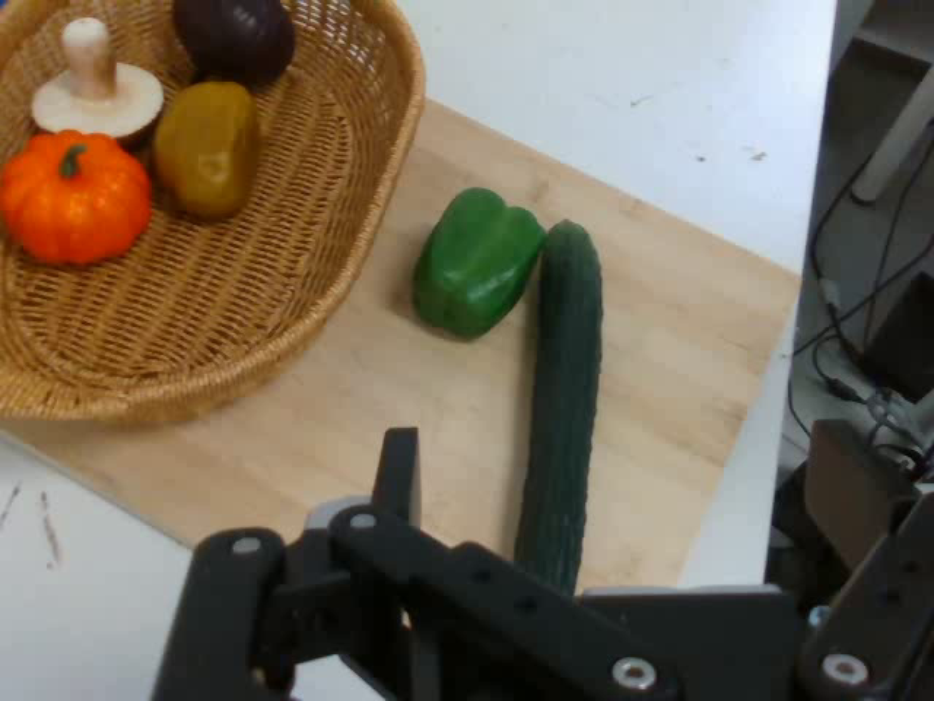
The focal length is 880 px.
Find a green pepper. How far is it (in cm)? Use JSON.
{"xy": [477, 259], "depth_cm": 52.0}
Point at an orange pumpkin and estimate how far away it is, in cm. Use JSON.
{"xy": [76, 205], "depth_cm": 50.3}
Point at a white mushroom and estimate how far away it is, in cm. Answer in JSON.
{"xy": [102, 95], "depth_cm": 55.6}
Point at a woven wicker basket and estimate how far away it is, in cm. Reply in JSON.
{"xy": [156, 335], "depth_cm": 52.4}
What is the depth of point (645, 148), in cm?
66.1
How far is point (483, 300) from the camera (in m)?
0.517
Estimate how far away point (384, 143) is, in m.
0.601
